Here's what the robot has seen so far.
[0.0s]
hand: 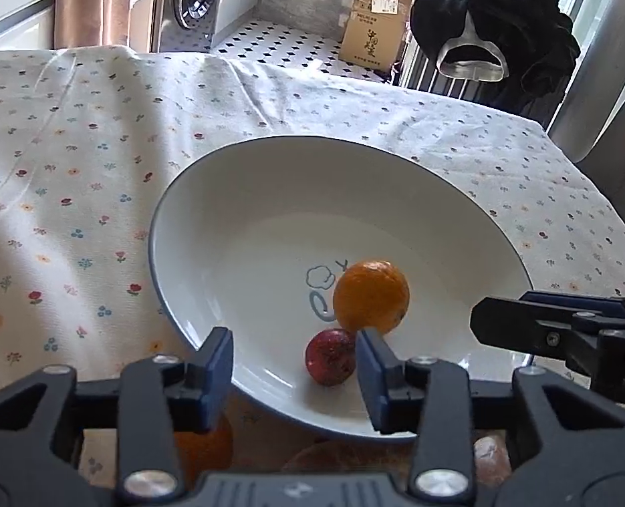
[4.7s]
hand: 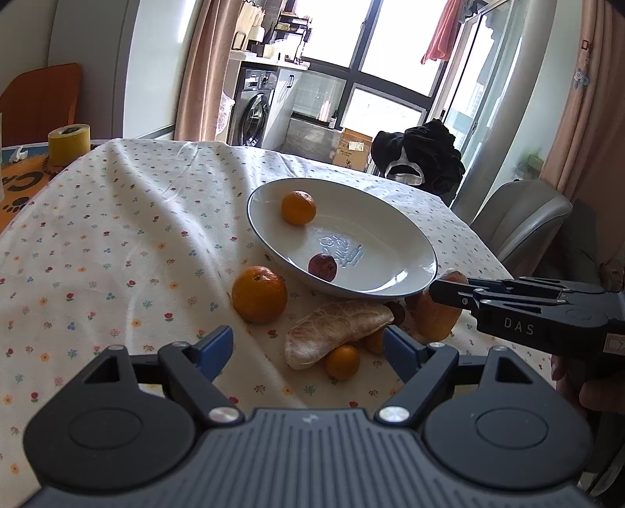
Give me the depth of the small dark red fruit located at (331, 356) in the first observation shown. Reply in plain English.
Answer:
21.7 centimeters from the camera.
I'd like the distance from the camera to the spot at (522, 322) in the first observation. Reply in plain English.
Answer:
16.8 centimeters.
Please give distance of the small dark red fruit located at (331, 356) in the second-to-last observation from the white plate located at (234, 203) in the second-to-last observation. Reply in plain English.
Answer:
11.3 centimeters
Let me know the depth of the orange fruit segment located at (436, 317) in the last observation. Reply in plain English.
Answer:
23.3 centimeters or so.
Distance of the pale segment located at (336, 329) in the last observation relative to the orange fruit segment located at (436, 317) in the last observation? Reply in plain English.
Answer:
Straight line: 9.5 centimeters.
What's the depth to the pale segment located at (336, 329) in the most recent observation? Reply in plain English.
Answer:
Approximately 20.6 centimeters.
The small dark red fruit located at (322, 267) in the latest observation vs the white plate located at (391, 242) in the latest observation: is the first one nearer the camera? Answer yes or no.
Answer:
yes
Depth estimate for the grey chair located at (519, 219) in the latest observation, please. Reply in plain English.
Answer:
Approximately 97.5 centimeters.
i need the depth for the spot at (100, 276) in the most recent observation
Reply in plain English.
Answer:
The spot at (100, 276) in the most recent observation sits about 20.0 centimeters away.
